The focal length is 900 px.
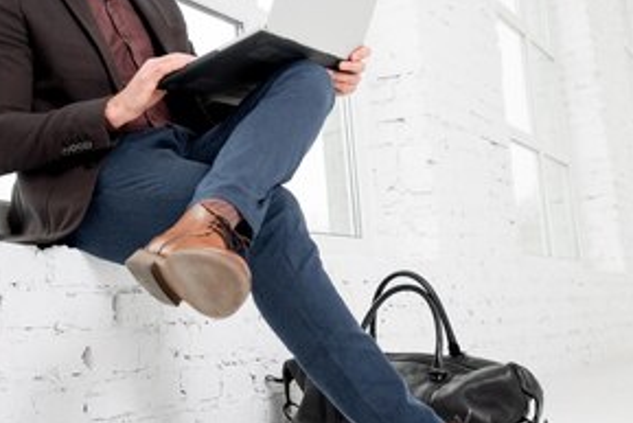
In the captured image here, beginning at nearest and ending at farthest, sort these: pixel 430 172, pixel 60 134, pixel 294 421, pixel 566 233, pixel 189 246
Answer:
pixel 189 246 → pixel 60 134 → pixel 294 421 → pixel 430 172 → pixel 566 233

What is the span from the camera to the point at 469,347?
3.16 m

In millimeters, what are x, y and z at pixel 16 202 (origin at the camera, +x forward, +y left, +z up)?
(1617, 545, 16)

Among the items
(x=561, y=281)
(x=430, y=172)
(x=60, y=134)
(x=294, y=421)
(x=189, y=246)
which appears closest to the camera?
(x=189, y=246)

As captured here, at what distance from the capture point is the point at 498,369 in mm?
1814

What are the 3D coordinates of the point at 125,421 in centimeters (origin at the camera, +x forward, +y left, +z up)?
(167, 35, -39)

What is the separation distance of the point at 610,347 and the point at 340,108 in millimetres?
2631

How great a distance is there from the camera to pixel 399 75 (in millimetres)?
3115

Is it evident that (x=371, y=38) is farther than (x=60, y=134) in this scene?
Yes

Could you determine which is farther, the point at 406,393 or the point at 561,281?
the point at 561,281

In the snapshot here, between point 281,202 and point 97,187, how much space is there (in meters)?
0.33

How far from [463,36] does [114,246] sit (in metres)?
2.27

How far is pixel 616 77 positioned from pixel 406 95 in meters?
3.72

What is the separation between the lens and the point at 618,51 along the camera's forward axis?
6.56 m

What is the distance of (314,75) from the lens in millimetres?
1478

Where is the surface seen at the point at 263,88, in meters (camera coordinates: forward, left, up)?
(1.49, 0.09, 0.20)

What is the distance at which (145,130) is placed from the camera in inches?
63.2

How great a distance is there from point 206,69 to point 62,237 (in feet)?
1.28

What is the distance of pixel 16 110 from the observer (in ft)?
4.83

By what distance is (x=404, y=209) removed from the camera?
3.07 meters

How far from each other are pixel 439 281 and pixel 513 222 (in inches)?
35.5

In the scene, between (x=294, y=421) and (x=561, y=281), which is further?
(x=561, y=281)

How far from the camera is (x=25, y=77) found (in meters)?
1.50
